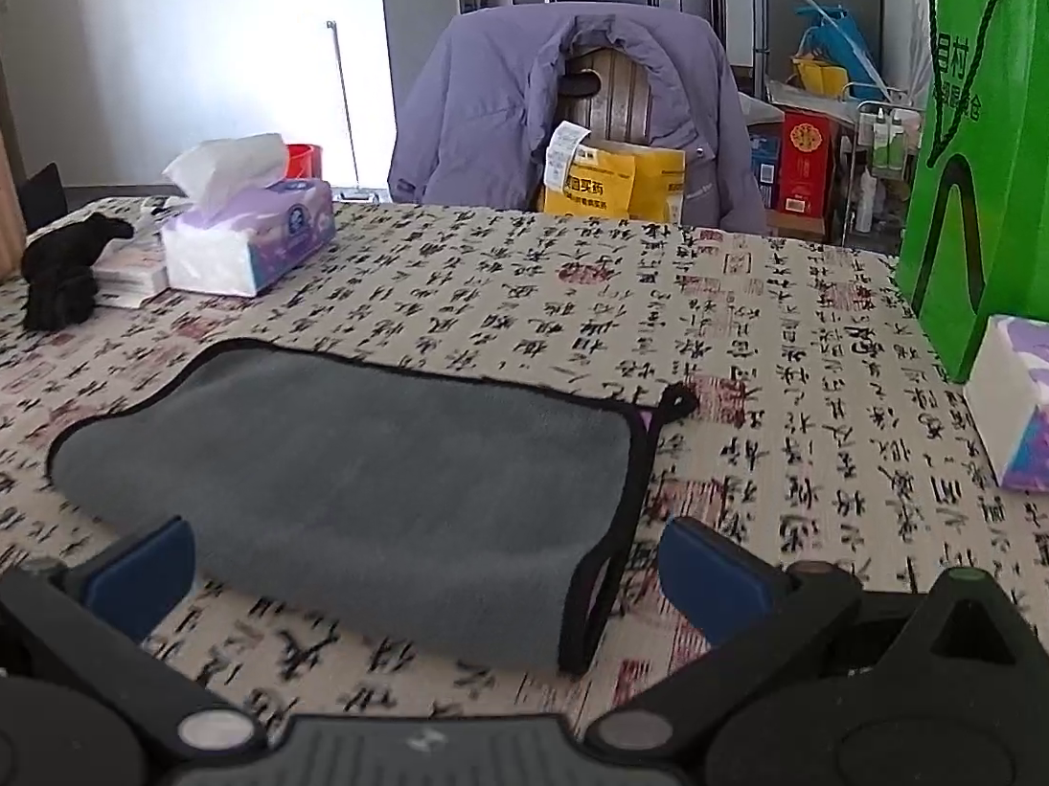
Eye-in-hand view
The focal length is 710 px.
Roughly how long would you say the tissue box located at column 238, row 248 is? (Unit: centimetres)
15.7
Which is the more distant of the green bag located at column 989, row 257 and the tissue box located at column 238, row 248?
tissue box
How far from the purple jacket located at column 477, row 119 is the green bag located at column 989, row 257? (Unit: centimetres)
81.3
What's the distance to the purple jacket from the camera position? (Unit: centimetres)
104.0
